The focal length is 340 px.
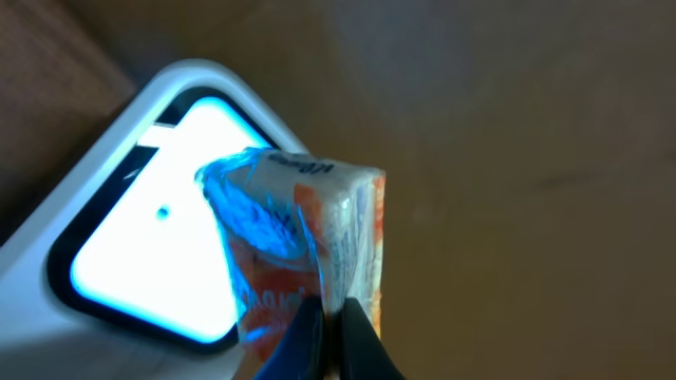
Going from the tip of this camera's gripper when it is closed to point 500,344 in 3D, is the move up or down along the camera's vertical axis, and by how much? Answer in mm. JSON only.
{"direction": "down", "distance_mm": 96}

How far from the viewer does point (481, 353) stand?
30.0 centimetres

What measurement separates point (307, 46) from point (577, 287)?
22.2 centimetres

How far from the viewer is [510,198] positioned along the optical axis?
0.188 m

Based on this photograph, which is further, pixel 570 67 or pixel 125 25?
pixel 125 25

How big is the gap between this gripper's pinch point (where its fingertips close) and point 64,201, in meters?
0.079

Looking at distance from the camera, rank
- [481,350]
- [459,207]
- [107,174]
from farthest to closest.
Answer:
[481,350]
[459,207]
[107,174]

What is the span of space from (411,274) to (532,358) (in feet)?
0.457

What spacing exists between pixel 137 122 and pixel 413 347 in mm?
307

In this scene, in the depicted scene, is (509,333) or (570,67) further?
(509,333)

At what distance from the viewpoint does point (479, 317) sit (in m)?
0.267

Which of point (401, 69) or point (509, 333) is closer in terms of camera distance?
point (401, 69)

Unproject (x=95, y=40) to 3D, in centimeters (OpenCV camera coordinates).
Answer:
(-12.2, -7.5, 17.3)

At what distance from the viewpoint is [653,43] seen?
0.127 metres

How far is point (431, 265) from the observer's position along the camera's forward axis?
0.790 feet

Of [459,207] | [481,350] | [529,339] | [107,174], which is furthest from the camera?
[481,350]

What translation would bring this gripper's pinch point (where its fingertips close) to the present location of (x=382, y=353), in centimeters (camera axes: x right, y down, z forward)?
(0.9, -0.4, -3.1)

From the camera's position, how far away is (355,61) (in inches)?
6.38

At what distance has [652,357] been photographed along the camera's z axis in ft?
0.805

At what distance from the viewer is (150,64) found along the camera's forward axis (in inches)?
7.36

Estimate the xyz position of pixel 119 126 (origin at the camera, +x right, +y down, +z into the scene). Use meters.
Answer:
(-0.065, -0.019, 0.102)

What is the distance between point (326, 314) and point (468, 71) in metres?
0.123

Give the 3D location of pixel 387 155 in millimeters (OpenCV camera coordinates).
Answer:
(29, -18, 192)

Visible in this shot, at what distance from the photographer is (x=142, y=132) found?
0.106 m

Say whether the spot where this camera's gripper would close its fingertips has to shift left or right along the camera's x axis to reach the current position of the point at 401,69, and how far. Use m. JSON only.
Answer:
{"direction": "right", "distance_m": 0.031}

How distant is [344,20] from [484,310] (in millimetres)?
228
